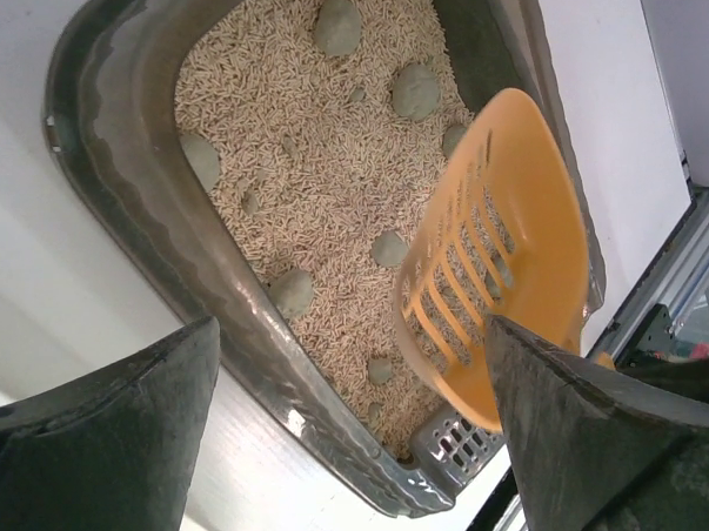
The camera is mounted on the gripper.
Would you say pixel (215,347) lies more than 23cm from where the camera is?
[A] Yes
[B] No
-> [B]
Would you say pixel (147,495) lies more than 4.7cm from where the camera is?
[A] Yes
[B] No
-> [A]
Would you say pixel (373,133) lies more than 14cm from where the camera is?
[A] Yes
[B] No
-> [A]
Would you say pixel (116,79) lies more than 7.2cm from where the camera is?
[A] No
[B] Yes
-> [B]
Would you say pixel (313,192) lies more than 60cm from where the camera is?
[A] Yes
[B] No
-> [B]
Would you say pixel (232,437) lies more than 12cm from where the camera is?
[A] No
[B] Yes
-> [B]
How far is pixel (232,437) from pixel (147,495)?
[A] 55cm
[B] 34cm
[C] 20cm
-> [C]
